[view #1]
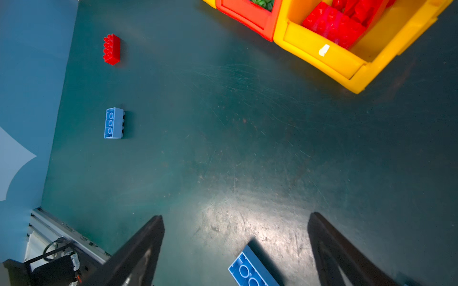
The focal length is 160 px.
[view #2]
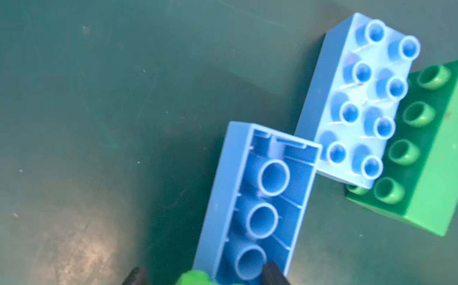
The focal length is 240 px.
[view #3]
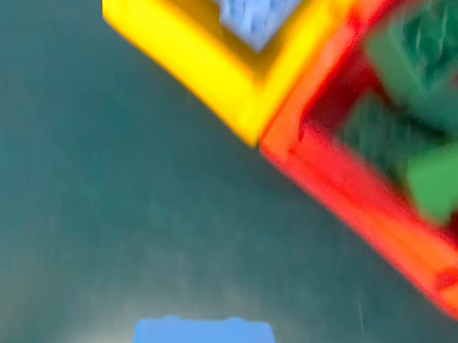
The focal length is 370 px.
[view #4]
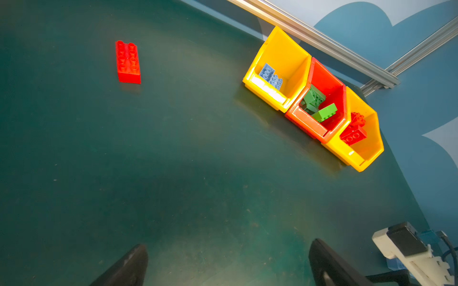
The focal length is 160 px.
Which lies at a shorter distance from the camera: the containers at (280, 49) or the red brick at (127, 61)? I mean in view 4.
the red brick
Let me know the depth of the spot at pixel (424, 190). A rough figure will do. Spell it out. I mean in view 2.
ten centimetres
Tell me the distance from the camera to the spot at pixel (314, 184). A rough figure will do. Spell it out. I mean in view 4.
thirty-six centimetres
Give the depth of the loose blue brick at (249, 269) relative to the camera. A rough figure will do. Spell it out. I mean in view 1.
twenty centimetres
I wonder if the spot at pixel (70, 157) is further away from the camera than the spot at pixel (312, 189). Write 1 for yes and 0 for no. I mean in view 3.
1
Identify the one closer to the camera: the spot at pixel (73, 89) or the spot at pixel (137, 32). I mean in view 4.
the spot at pixel (73, 89)
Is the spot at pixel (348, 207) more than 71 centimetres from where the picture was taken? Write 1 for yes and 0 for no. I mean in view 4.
0
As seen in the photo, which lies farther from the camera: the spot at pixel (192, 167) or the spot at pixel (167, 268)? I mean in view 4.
the spot at pixel (192, 167)
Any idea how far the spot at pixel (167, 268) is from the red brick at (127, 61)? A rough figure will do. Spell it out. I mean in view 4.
twenty-nine centimetres
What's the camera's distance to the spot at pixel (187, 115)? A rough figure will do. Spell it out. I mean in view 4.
twenty-nine centimetres
